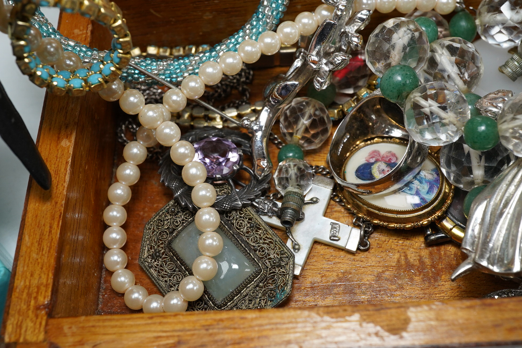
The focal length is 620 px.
- the green aventurine bead at (399, 83) physical width: 1.0 cm.
- grip width for the mother-of-pearl cross pendant at (317, 225): 2.9 cm.
- the clear glass bead at (473, 164) size along longest axis: 1.9 cm.
- the purple faceted gemstone at (216, 155) real width: 1.4 cm.
